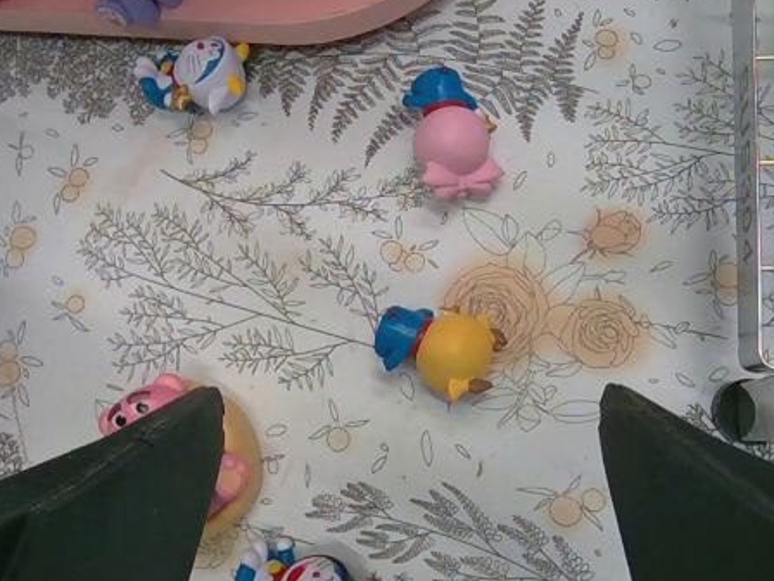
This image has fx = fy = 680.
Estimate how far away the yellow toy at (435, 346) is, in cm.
24.2
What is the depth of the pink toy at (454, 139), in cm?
26.8
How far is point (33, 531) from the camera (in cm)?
7.6
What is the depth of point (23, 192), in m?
0.307
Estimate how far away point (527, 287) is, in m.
0.264
